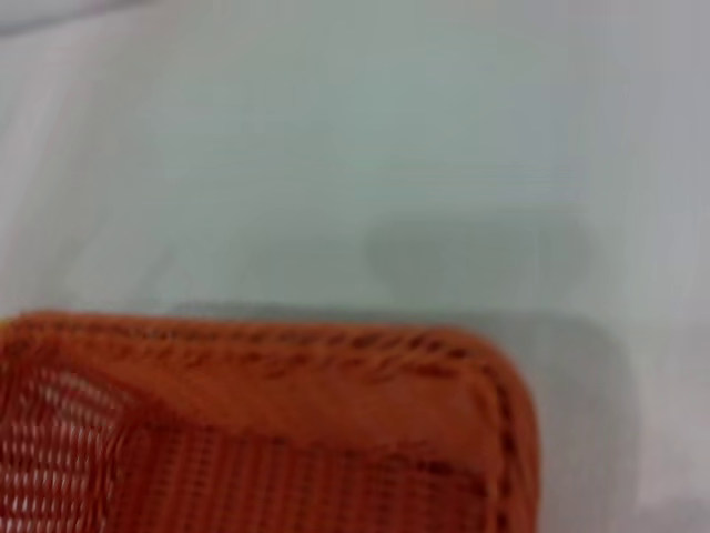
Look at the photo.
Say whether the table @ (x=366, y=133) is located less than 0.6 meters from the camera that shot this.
Yes
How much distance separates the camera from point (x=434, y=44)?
0.397 meters
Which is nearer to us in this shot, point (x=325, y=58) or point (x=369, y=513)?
Point (x=369, y=513)
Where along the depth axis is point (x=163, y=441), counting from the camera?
0.389 meters
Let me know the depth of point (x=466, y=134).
0.369 meters
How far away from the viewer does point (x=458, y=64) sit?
0.386 meters
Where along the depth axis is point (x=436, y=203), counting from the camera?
0.363 meters
